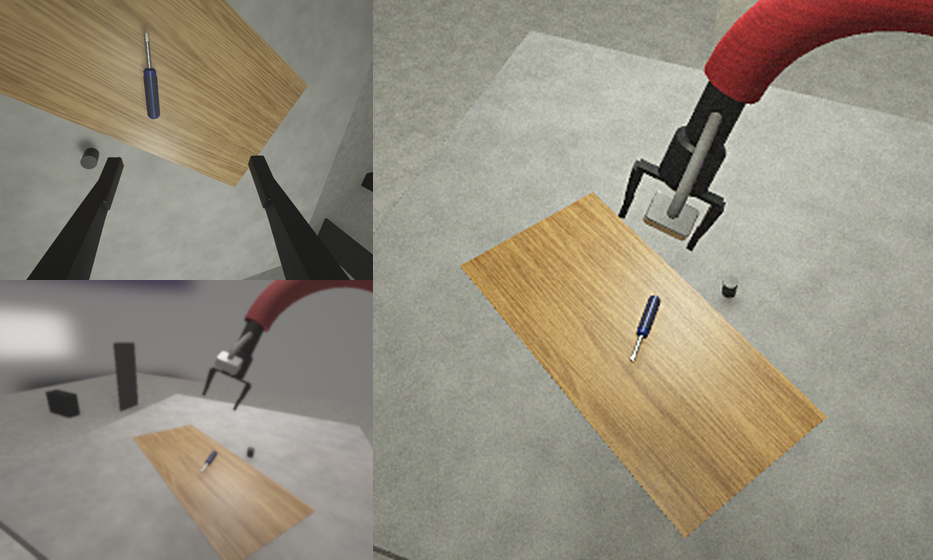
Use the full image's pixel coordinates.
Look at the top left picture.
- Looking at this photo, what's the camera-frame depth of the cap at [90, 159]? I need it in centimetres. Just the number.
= 26.3
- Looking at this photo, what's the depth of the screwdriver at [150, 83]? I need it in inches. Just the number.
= 10.0
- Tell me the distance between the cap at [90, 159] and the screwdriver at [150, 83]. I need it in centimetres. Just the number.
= 13.8
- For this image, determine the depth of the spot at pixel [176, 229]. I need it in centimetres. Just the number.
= 41.1
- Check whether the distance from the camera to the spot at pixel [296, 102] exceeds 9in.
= yes
